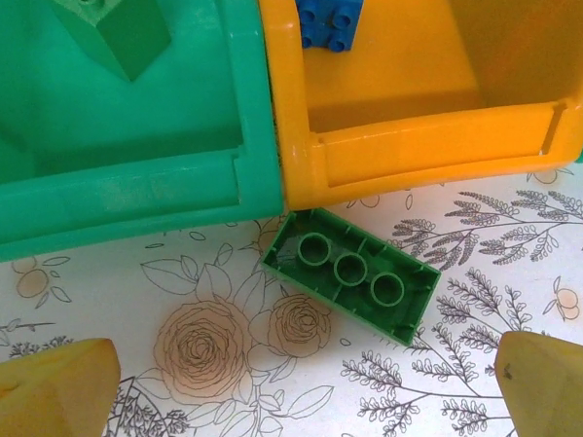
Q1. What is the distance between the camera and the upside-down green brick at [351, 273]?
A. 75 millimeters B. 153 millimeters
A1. B. 153 millimeters

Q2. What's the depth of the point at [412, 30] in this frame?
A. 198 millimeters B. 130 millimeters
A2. A. 198 millimeters

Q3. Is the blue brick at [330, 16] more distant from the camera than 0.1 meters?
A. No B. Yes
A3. B. Yes

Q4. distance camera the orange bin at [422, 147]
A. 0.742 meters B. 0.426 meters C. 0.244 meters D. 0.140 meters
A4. D. 0.140 meters

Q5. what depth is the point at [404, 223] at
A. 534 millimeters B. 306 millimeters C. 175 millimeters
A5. C. 175 millimeters

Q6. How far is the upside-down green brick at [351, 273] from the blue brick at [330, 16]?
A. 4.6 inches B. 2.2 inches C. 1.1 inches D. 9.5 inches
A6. A. 4.6 inches

